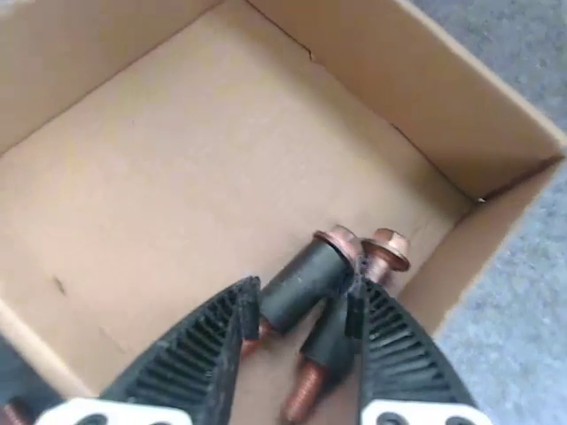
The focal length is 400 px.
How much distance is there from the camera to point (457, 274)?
4.88 inches

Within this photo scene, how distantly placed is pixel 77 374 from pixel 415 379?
0.246 feet

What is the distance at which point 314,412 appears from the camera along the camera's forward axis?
0.134m

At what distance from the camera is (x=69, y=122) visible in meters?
0.159

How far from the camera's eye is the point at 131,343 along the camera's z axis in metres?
0.140

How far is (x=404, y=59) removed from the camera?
14.9cm

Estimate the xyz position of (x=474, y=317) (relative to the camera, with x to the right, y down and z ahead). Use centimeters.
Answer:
(7.2, 4.2, 16.0)

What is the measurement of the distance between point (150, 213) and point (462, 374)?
0.134 m

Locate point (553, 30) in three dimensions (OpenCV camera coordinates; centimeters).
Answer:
(14.1, -9.9, 21.6)

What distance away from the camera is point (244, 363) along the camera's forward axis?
0.142m

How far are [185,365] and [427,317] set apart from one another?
0.070 meters

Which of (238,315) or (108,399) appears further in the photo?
(238,315)

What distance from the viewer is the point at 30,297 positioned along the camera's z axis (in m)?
0.110

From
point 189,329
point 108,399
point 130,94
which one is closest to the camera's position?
point 108,399

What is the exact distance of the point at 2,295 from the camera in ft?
0.310

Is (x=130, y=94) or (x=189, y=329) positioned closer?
(x=189, y=329)

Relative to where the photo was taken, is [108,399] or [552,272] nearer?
[108,399]

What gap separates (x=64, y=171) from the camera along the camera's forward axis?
6.04 inches

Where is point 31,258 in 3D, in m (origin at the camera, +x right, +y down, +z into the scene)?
(-0.093, 0.016, 0.142)

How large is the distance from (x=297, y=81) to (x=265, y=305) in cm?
10.2

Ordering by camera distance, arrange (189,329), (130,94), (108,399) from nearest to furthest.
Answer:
(108,399), (189,329), (130,94)

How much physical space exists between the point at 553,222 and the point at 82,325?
0.633ft

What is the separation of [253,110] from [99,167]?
6.6cm
